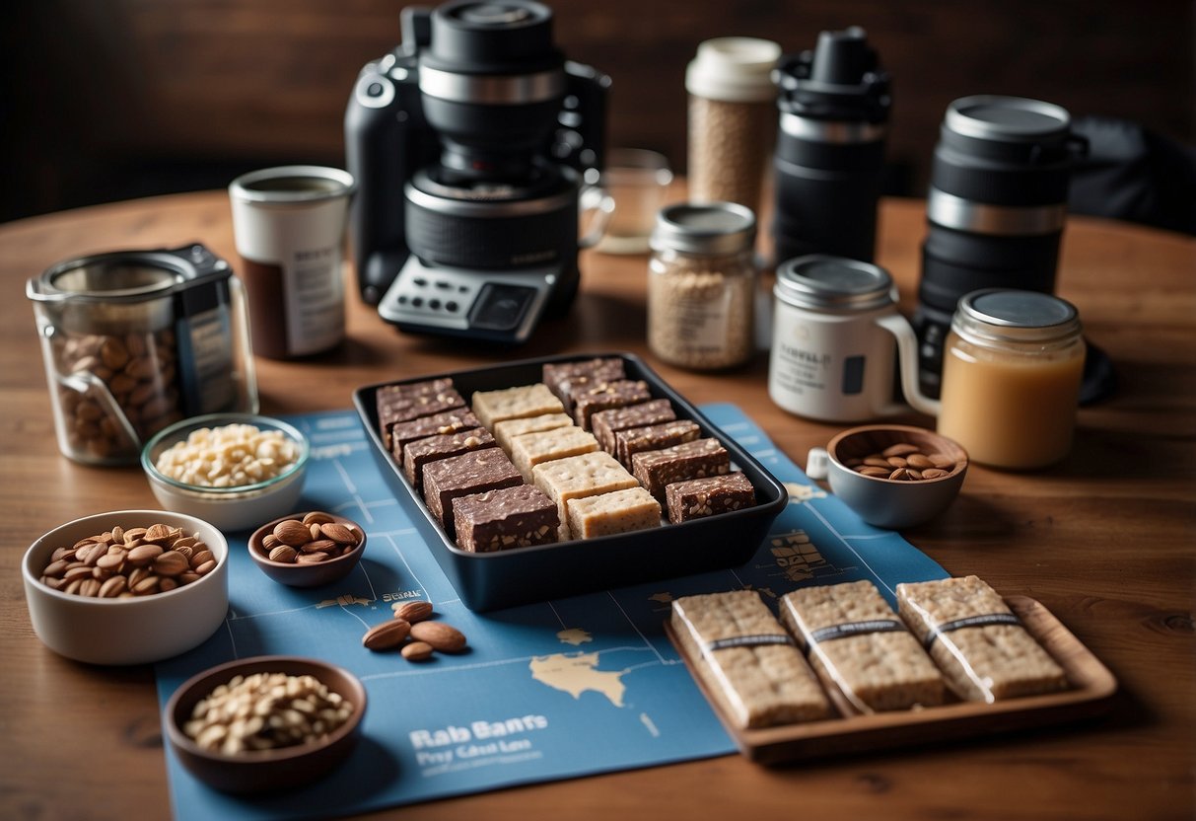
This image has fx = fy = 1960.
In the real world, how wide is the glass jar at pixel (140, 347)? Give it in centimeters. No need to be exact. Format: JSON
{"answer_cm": 13}
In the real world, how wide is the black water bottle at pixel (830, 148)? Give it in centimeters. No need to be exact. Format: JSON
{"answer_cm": 9}
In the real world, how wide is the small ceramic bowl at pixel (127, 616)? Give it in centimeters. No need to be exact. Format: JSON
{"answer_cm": 12}
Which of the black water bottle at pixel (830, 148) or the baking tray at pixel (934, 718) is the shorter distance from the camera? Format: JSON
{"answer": "baking tray"}
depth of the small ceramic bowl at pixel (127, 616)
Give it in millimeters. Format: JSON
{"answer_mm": 1155}
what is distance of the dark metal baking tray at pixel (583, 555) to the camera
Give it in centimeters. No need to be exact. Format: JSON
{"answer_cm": 122}
